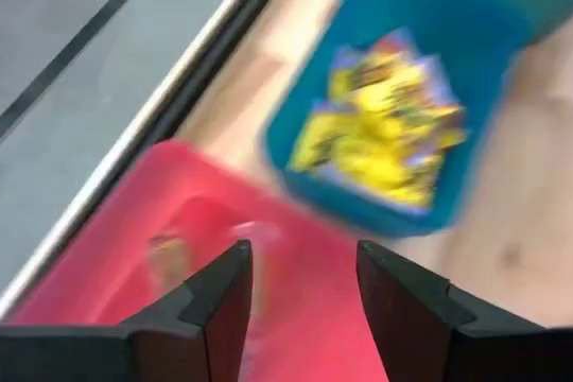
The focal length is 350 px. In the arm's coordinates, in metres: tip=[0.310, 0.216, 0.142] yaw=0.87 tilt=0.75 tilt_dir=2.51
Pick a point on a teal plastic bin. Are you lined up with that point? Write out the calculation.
Teal plastic bin: at (470, 31)
Spot straight below the gripper: (302, 301)
Error right in the image ≈ 0.136 m
Error up in the image ≈ 0.195 m
Image right, in the arm's axes = (cos(yaw), sin(yaw)) = (cos(0.87), sin(0.87)) = (0.645, 0.764)
Image up, in the arm's axes = (-sin(yaw), cos(yaw)) = (-0.764, 0.645)
Move = error right × image right + error up × image up = 0.136 × (0.645, 0.764) + 0.195 × (-0.764, 0.645) = (-0.061, 0.230) m
Goal = tip + move = (0.310, 0.216) + (-0.061, 0.230) = (0.249, 0.446) m
Distance to move = √((-0.061)² + 0.230²) = 0.238 m
Lined up (within 0.02 m)? 0.238 ≥ 0.02, so no
